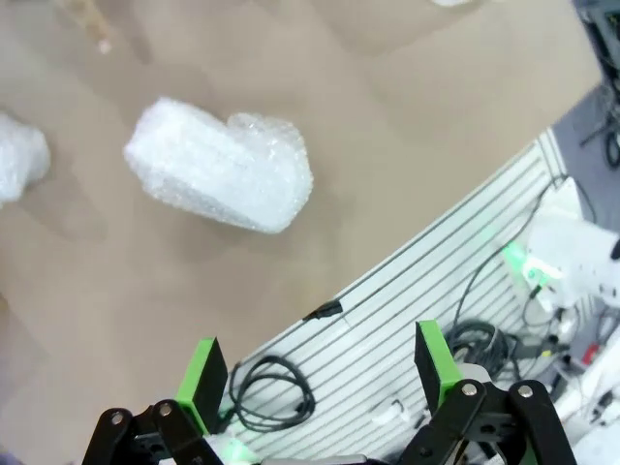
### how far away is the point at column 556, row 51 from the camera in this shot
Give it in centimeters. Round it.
37 cm

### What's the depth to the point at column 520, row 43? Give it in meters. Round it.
0.36 m

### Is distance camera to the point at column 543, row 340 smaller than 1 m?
Yes

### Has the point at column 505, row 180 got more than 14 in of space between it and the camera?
Yes

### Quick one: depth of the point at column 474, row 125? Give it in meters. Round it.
0.37 m

